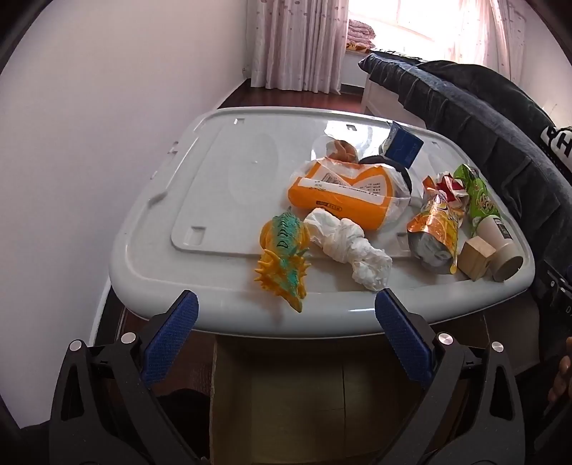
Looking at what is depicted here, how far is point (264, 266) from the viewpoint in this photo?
5.32 inches

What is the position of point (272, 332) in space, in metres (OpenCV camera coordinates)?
(-0.011, 0.078, 0.161)

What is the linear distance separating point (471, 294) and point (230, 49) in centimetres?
171.8

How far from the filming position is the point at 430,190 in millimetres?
241

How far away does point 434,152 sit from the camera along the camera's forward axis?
0.378 m

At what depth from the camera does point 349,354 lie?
0.430 m

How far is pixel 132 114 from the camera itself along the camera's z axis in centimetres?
45.0

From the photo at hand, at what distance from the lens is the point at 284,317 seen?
6.39 inches

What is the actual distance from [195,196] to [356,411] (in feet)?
1.716

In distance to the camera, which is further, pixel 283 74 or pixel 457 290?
pixel 283 74

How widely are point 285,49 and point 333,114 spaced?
156.4cm

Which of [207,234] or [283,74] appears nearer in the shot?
[207,234]

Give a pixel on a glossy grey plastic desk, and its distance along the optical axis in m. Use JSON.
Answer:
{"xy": [229, 172], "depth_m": 0.278}

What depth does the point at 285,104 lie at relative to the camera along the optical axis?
4.805 feet

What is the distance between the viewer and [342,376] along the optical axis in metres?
0.404

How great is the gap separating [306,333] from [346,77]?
2.232 meters

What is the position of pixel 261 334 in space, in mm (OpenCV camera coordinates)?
(-21, 81, 162)

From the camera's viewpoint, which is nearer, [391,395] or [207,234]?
[207,234]
